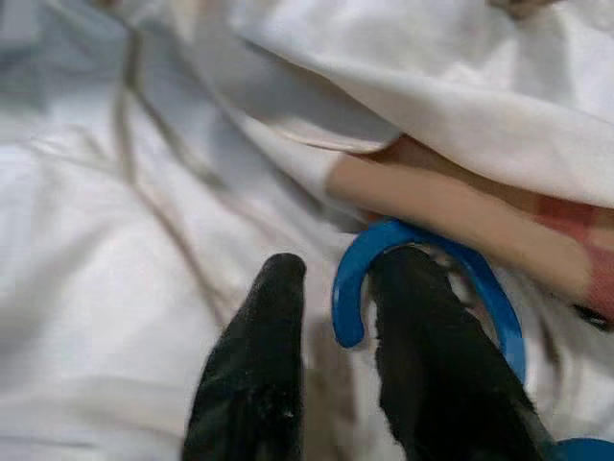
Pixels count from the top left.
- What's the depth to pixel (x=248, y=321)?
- 0.073m.
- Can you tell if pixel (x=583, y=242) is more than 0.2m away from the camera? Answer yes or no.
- No.
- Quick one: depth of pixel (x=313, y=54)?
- 0.097m.
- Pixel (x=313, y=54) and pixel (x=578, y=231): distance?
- 0.080m.
